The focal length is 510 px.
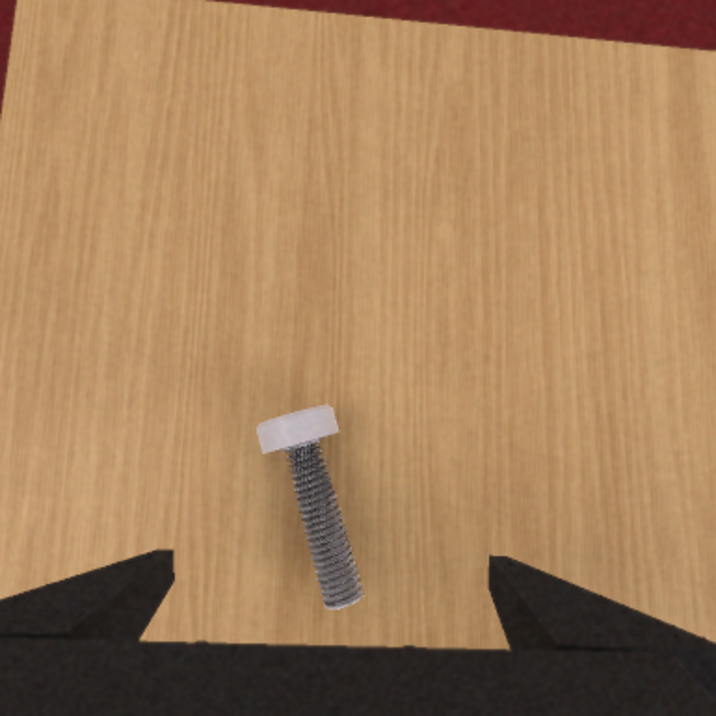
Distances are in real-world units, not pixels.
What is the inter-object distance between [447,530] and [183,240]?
0.166 metres

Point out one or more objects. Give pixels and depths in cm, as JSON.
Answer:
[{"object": "bolt", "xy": [317, 499], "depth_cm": 18.6}]

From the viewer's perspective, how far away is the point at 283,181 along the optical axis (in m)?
0.228

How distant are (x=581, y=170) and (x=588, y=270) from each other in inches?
1.92

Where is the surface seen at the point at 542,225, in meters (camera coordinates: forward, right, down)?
(0.237, 0.084, -0.060)

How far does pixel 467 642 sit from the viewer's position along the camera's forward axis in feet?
0.671

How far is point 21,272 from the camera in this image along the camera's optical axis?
8.30 inches

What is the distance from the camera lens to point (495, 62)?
0.248 m

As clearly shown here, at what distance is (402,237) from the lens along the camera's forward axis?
0.752ft

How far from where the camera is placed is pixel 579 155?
0.801ft

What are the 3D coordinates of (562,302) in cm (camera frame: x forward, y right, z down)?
(23.2, 9.2, -2.5)

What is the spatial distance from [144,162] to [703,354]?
0.866 ft

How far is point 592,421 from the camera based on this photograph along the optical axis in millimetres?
224

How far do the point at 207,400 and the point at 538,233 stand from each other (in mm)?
165

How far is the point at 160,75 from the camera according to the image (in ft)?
0.755
